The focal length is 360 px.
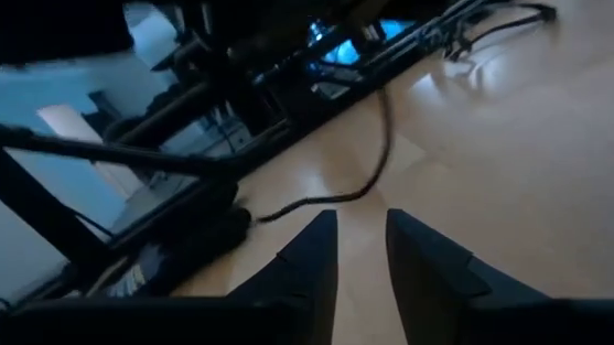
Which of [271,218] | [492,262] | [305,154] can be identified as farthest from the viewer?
[305,154]

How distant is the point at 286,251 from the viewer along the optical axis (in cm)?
7.7

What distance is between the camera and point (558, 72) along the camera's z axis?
232 mm

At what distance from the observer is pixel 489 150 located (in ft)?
0.68

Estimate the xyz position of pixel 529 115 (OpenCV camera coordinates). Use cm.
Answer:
(13.8, -3.6, 21.3)

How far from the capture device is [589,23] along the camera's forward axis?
26.2cm

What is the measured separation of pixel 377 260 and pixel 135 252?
27.6 cm

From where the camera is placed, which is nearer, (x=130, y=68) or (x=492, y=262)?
(x=492, y=262)

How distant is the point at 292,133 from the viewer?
1.517ft

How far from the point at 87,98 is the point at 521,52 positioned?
198.19 inches

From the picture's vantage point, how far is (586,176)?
150 millimetres

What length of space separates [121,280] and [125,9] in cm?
30.5

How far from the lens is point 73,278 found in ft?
1.64

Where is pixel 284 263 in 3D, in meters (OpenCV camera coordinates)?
(-0.004, 0.018, 0.071)

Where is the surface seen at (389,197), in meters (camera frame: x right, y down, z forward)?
(0.054, 0.017, 0.232)

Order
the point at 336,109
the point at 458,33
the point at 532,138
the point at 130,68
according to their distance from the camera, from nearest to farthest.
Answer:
the point at 532,138 < the point at 458,33 < the point at 336,109 < the point at 130,68

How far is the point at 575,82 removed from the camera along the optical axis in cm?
21.1

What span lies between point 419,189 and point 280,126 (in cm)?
30.5

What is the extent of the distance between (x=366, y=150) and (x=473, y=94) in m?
0.10

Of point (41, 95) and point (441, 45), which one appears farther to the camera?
point (41, 95)

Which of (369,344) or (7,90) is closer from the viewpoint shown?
(369,344)

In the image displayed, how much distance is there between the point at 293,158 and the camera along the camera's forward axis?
0.42 metres

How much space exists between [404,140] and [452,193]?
97mm
